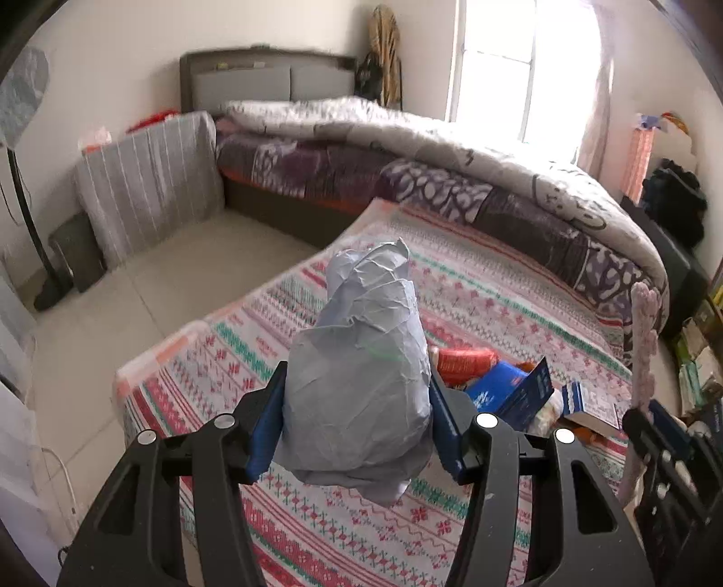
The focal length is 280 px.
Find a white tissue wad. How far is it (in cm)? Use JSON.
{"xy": [357, 410], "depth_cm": 8.3}
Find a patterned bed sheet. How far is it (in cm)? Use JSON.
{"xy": [478, 294], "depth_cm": 40.8}
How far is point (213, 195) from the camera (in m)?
1.13
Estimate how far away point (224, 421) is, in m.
0.07
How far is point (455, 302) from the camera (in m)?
0.40
